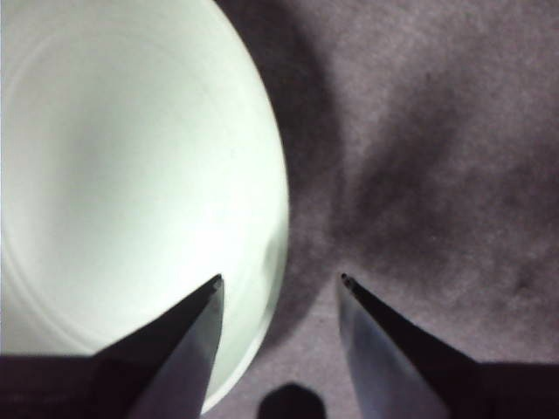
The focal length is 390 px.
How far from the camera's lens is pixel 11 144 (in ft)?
0.64

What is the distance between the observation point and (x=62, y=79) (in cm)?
18.0

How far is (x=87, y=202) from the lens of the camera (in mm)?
187

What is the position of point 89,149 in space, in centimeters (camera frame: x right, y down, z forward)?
(-9.0, -2.7, 18.2)

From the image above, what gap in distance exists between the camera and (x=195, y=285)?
0.561 feet

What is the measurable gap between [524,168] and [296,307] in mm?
94

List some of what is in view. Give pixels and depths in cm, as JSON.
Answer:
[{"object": "pale green plate", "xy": [113, 175], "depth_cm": 17.9}]

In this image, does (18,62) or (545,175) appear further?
(18,62)

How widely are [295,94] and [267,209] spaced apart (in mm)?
44

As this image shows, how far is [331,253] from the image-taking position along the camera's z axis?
0.489 feet

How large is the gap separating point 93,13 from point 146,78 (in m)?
0.03

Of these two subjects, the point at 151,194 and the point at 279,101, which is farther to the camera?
the point at 151,194

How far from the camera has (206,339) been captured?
107mm

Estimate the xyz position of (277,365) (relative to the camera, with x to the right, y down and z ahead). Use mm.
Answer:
(-4, 66, 165)

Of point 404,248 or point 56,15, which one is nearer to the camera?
point 404,248

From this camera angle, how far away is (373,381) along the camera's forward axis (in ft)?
0.33

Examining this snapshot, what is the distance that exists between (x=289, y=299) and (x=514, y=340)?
0.259 feet

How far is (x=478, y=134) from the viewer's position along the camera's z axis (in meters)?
0.13
